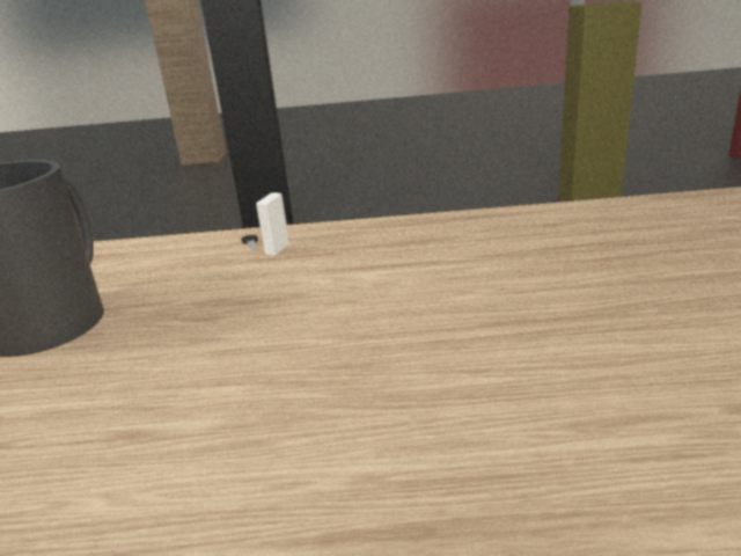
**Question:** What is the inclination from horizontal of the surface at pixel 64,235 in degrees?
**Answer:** 90 degrees.

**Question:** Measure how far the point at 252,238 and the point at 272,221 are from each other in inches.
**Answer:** 2.4 inches.

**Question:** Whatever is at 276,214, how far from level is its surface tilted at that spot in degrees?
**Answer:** 90 degrees.

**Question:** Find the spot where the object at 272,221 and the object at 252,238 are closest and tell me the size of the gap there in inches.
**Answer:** 0.6 inches.

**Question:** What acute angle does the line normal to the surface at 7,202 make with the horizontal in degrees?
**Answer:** 0 degrees.

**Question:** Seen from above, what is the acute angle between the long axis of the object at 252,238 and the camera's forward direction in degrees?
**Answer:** 23 degrees.

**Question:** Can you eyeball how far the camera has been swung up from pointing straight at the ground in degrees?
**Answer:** 64 degrees.

